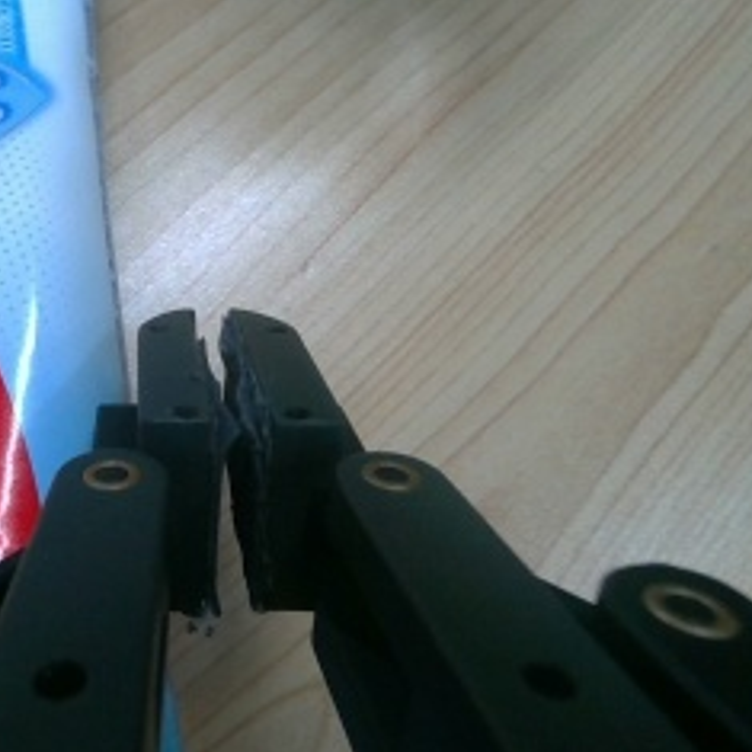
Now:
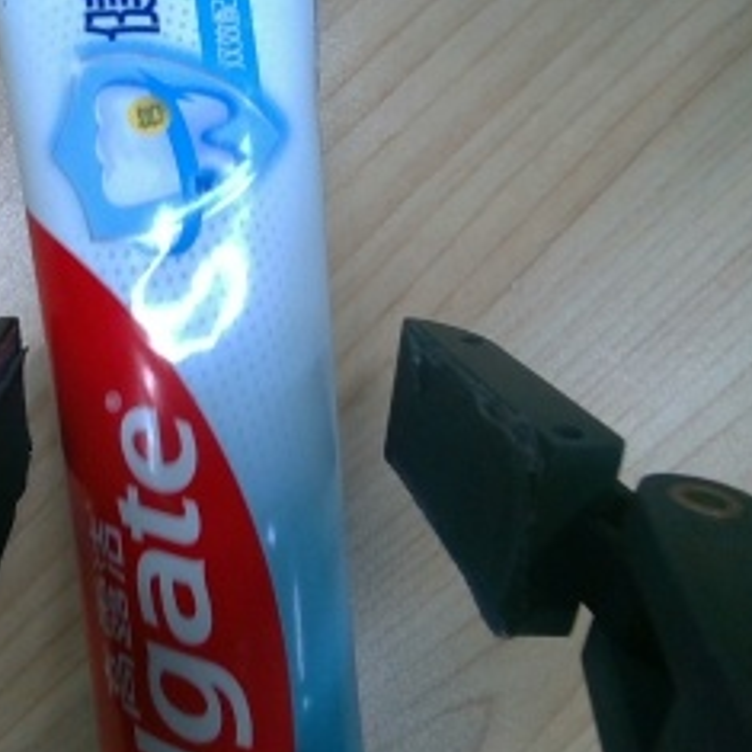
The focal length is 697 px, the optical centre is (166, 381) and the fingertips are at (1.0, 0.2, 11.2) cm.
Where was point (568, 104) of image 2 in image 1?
[336, 124]
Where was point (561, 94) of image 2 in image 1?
[330, 117]
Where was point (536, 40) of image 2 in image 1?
[302, 81]
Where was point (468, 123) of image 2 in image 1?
[252, 139]
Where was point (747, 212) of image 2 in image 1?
[503, 208]
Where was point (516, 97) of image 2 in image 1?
[291, 120]
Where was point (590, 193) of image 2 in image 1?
[364, 192]
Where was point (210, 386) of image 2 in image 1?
out of view
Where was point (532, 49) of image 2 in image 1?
[300, 87]
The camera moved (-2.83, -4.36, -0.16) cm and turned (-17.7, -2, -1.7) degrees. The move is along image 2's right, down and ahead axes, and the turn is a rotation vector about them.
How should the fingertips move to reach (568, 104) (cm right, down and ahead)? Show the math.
Match in image 1: (336, 124)
Lens distortion: small
With the camera's turn undone = (336, 124) rotated by (17.7, 2, 1.7) degrees = (410, -160)
Shift in y = -160 - 104 = -264 px
Pixels from centre = -160 - 381 = -541 px
Depth = (focal length * move down - pixels from centre * move ahead) / shift = (697 * (-4.36) - (-541) * (-0.16)) / (-264) = (-3038.92 - 86.56) / (-264) = -3125.48 / (-264) = 11.8 cm
Right of the camera = (x - centre x) * depth / focal length = (568 - 166) * 11.8 / 697 = 6.8 cm
Down from the camera = (y - centre y) * depth / focal length = (104 - 381) * 11.8 / 697 = -4.7 cm
From the fingertips = (right, down, depth) - fingertips = (6.8, -4.7, 11.8) - (1.0, 0.2, 11.2) = (5.8, -4.9, 0.6) cm
If I closed now, would that point be between the fingertips? no
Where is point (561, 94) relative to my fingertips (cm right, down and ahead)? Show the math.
Match in image 1: (330, 117)
Lens distortion: small
With the camera's turn undone = (330, 117) rotated by (17.7, 2, 1.7) degrees = (404, -170)
Shift in y = -170 - 94 = -264 px
Pixels from centre = -170 - 381 = -551 px
Depth = (focal length * move down - pixels from centre * move ahead) / shift = (697 * (-4.36) - (-551) * (-0.16)) / (-264) = (-3038.92 - 88.16) / (-264) = -3127.08 / (-264) = 11.8 cm
Right of the camera = (x - centre x) * depth / focal length = (561 - 166) * 11.8 / 697 = 6.7 cm
Down from the camera = (y - centre y) * depth / focal length = (94 - 381) * 11.8 / 697 = -4.9 cm
From the fingertips = (right, down, depth) - fingertips = (6.7, -4.9, 11.8) - (1.0, 0.2, 11.2) = (5.7, -5.1, 0.6) cm
If I closed now, would that point be between the fingertips? no
